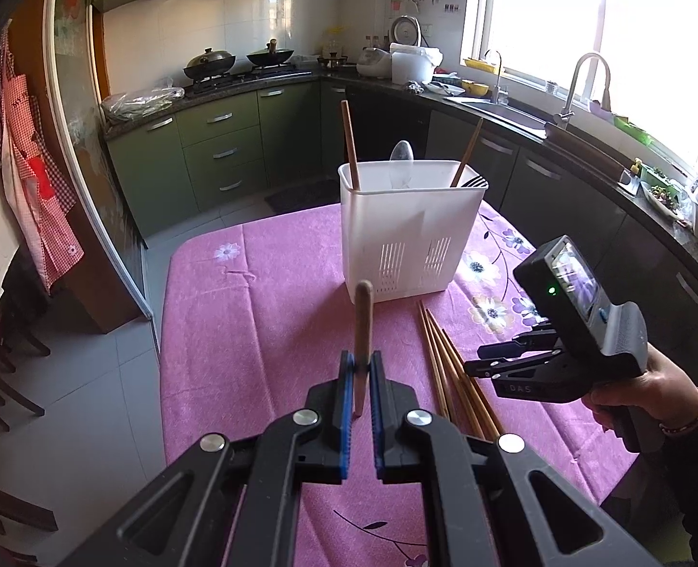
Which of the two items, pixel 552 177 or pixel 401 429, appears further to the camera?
pixel 552 177

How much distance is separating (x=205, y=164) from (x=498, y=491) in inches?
71.42

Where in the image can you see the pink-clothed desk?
(247,309)

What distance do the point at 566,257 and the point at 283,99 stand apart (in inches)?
68.90

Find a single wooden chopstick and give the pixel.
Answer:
[363,329]

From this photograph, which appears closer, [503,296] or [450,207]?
[450,207]

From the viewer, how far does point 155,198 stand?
1400 millimetres

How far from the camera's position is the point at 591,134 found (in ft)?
2.819

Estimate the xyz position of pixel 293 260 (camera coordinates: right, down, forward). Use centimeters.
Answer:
(-7.9, -3.2, 41.6)

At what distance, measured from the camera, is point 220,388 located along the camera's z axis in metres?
0.280

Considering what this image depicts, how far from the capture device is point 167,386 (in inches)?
10.81

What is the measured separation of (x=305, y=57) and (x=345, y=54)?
0.972 ft

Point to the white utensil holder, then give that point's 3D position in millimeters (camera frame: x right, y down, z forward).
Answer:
[411, 233], at (62, -50, 286)

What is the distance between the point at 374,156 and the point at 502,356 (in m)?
1.379

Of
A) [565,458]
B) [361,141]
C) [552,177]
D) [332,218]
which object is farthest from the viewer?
[361,141]

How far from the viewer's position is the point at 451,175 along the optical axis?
0.307 m

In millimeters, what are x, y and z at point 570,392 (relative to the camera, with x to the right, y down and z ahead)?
(156, 77, 155)

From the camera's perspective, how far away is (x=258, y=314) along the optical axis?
34.9cm

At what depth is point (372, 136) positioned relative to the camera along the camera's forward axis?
1.370 metres

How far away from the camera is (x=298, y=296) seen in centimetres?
37.0
